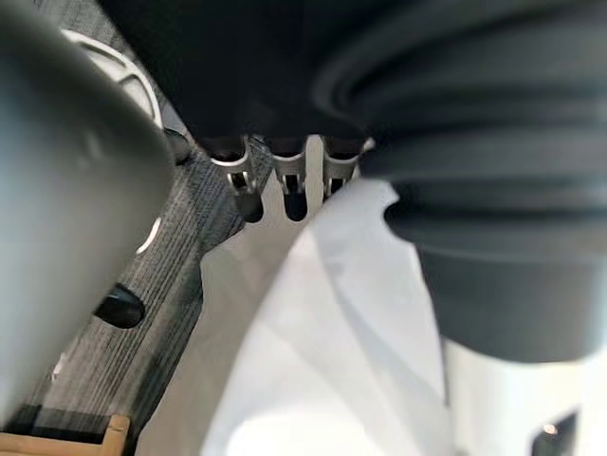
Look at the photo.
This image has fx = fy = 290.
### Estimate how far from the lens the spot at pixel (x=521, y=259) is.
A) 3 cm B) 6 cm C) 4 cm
B

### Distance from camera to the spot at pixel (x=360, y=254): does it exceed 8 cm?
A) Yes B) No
A

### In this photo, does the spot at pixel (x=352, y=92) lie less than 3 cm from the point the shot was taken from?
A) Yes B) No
B

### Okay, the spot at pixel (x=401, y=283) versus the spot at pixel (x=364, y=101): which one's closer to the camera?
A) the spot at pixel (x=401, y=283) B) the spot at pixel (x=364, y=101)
B

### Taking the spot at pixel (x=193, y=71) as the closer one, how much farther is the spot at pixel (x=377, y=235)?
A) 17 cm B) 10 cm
B

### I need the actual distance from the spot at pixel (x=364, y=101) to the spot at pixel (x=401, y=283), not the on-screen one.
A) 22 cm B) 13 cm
B

